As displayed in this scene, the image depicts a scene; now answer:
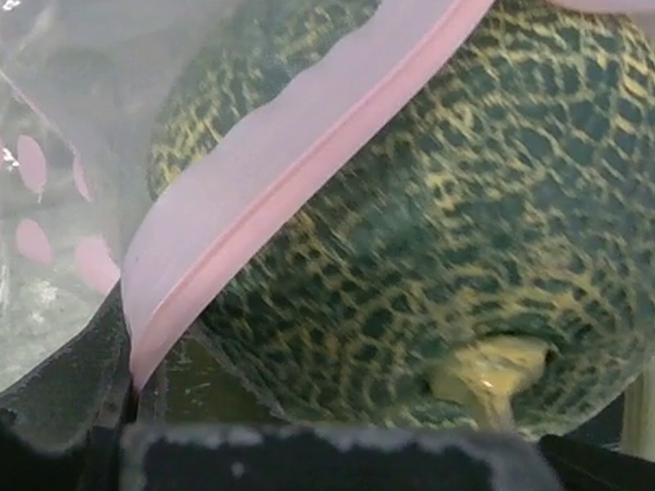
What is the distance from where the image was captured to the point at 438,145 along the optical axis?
0.120 metres

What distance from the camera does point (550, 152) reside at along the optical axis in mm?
124

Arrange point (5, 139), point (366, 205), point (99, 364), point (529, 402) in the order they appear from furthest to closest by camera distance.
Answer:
point (5, 139) > point (529, 402) > point (366, 205) > point (99, 364)

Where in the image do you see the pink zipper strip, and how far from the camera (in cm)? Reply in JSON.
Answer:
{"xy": [309, 135], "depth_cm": 9.9}

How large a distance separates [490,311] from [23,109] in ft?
0.993

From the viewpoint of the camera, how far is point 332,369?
0.434ft

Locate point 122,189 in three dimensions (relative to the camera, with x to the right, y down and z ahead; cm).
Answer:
(-11.2, -3.1, 37.3)

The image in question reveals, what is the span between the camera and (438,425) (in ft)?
0.460

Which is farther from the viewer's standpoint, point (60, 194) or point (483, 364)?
point (60, 194)

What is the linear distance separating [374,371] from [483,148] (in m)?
0.043

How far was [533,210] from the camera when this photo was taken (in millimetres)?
123

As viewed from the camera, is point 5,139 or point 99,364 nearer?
point 99,364

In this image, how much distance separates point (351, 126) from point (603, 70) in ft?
0.180

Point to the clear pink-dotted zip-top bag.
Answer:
(33, 5)

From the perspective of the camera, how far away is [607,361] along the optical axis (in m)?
0.145

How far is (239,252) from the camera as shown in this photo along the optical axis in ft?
0.321

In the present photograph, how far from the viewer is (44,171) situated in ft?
1.194

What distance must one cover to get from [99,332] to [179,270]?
0.019m

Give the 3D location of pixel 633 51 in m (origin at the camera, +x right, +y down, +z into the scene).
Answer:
(0.053, -0.035, 0.136)
